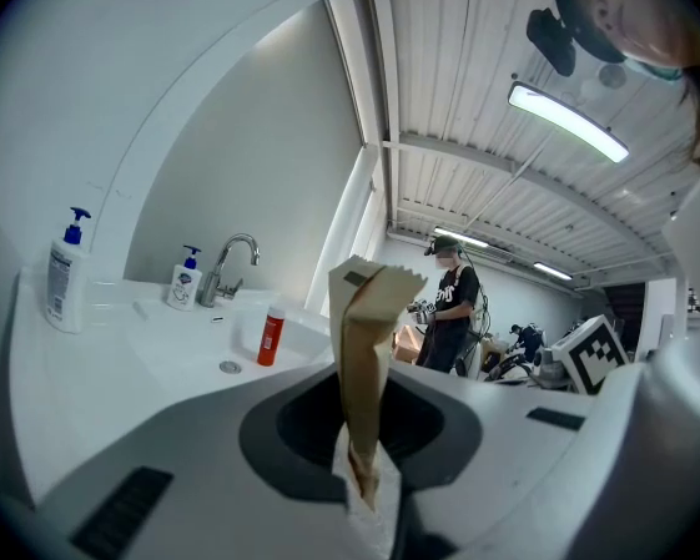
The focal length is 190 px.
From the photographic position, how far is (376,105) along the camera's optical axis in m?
1.324

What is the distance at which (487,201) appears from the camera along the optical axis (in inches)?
97.85

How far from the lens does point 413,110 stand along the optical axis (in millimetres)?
1474

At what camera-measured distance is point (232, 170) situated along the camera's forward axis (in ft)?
2.018

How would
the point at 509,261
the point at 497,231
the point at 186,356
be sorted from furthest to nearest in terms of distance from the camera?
the point at 509,261, the point at 497,231, the point at 186,356

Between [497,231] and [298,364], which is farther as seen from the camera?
[497,231]

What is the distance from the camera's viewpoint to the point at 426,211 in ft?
11.038

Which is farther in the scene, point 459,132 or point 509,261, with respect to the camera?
point 509,261

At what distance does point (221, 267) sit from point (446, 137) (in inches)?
97.33

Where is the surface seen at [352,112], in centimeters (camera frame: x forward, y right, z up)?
(133.3, 1.6, 150.2)

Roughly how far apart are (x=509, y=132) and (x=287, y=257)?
2449 mm

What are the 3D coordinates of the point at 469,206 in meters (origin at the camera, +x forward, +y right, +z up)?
(2.821, 2.107, 1.271)

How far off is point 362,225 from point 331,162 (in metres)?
1.476

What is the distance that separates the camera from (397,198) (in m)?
3.143

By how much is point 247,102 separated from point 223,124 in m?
0.151

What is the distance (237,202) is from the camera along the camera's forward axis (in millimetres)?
709

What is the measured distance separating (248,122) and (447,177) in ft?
8.968

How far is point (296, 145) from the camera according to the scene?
898mm

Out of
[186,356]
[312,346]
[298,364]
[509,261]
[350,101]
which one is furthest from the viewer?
[509,261]

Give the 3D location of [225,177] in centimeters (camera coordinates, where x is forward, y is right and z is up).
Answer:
(60.0, -49.3, 39.3)

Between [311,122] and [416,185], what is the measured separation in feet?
8.034

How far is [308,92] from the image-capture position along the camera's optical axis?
2.531 ft

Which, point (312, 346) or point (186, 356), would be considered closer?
point (186, 356)
